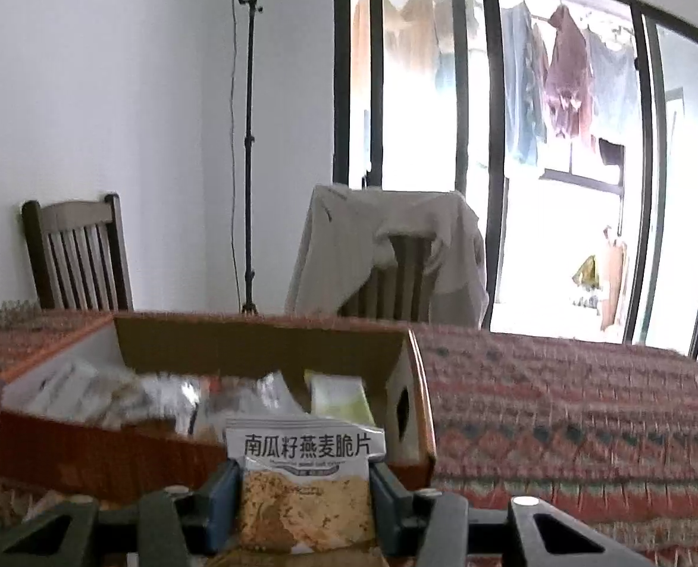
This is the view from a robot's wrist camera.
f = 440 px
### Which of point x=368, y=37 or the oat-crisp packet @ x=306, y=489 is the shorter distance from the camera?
The oat-crisp packet @ x=306, y=489 is the nearer one.

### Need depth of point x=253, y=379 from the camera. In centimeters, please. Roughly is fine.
About 45 centimeters.

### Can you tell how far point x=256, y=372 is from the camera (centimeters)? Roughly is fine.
I'd estimate 45 centimeters.

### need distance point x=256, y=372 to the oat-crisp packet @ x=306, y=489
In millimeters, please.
About 345 millimeters.

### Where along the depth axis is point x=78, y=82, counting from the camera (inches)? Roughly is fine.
The camera is 38 inches from point x=78, y=82.

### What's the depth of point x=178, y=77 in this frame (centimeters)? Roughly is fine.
158 centimeters, roughly.

